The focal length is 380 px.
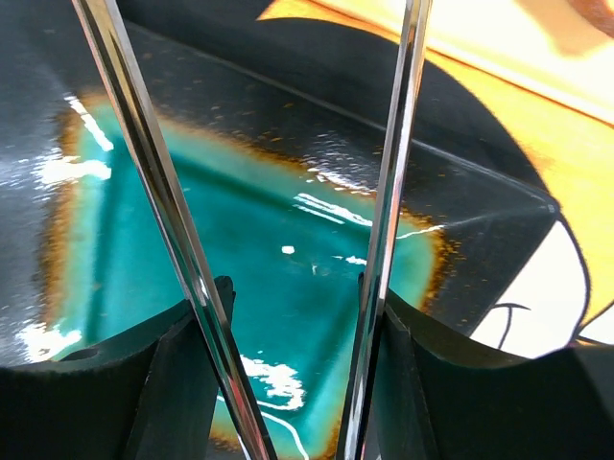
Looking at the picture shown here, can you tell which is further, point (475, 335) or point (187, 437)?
point (475, 335)

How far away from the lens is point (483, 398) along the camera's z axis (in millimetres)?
48

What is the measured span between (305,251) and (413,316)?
0.073 meters

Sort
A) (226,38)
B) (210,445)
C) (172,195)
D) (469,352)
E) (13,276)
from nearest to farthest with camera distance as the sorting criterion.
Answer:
(469,352)
(172,195)
(226,38)
(13,276)
(210,445)

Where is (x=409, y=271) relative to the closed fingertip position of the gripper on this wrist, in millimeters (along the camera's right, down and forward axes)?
(47, -3, 8)

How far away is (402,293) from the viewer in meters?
0.162

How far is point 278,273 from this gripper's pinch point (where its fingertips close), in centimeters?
2.1

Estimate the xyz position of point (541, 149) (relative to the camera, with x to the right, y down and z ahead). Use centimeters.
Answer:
(8.4, -3.0, 13.6)

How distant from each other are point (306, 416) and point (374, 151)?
5.68 inches

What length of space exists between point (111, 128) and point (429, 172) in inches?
4.75

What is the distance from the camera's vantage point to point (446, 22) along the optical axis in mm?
127

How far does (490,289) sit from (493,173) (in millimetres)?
47

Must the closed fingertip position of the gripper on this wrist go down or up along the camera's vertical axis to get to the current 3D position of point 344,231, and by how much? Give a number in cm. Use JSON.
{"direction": "up", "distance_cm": 2.0}

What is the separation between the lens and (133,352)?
0.075 meters

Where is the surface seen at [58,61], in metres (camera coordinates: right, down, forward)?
(-0.087, -0.059, 0.129)

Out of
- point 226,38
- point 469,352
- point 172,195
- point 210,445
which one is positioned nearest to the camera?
point 469,352

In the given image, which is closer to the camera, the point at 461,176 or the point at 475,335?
the point at 461,176

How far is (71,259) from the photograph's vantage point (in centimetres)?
17.1

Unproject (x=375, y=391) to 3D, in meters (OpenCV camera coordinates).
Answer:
(0.019, 0.046, 0.110)

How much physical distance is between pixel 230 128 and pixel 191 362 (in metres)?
0.081

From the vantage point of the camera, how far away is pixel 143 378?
6.8cm

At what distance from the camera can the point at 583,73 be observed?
0.421 ft

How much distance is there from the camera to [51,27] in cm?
12.4

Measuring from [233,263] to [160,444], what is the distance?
0.098 meters

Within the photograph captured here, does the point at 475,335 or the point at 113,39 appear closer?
the point at 113,39

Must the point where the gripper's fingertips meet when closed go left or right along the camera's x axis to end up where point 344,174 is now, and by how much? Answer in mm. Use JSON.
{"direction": "right", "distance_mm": 19}

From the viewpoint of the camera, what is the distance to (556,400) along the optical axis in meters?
0.035
